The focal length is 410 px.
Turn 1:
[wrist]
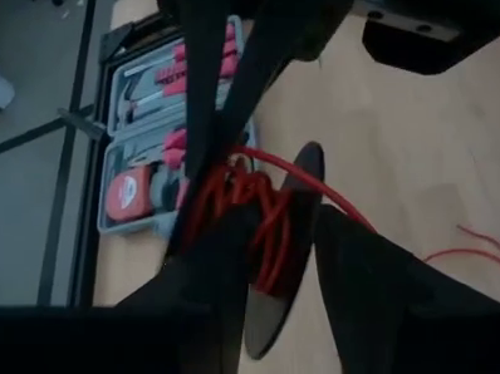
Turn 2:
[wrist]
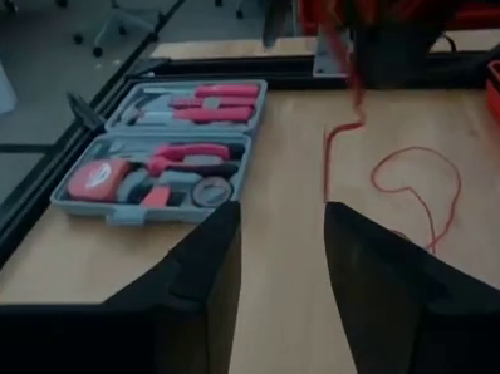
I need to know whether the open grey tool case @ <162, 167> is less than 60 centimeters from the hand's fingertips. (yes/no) yes
